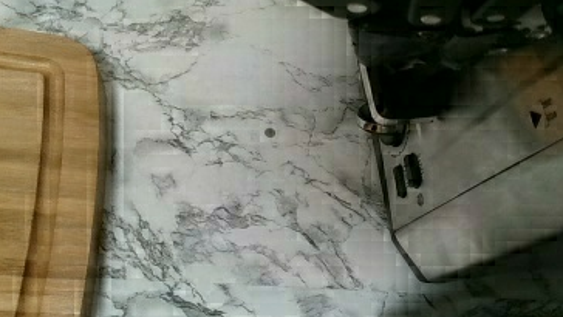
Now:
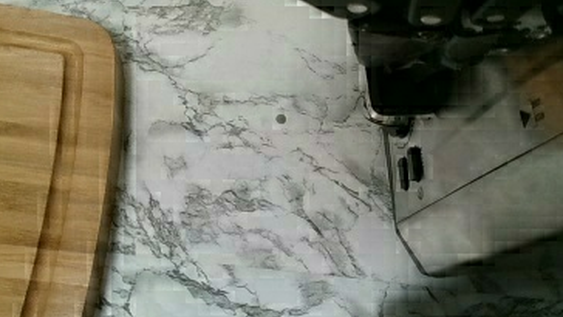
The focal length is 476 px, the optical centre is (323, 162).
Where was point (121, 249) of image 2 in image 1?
[111, 274]
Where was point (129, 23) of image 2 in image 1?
[108, 41]
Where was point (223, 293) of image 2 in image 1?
[220, 313]
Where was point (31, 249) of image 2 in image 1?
[17, 279]
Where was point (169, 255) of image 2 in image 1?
[161, 277]
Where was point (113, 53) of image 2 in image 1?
[95, 71]
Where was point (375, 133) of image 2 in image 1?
[363, 144]
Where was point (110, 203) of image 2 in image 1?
[98, 226]
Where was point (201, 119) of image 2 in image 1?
[189, 136]
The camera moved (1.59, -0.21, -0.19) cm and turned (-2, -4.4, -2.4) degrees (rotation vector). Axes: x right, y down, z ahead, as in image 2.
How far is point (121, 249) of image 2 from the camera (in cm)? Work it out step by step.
Match in image 1: (111, 274)
Lens distortion: small
Without the rotation = (111, 274) rotated by (2, 4.4, 2.4) degrees = (151, 246)
Disparity in x = 151 - 121 = 30 px
Pixels from centre = 151 - 323 = -172 px
Depth = (focal length · move right - pixels from centre · move ahead) / disparity = (476 · 1.59 - (-172) · (-0.19)) / 30 = (756.84 - 32.68) / 30 = 724.16 / 30 = 24.1 cm
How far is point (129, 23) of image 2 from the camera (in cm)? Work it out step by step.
Match in image 1: (108, 41)
Lens distortion: small
Without the rotation = (108, 41) rotated by (2, 4.4, 2.4) degrees = (154, 19)
Disparity in x = 154 - 129 = 25 px
Pixels from centre = 154 - 323 = -169 px
Depth = (focal length · move right - pixels from centre · move ahead) / disparity = (476 · 1.59 - (-169) · (-0.19)) / 25 = (756.84 - 32.11) / 25 = 724.73 / 25 = 29.0 cm
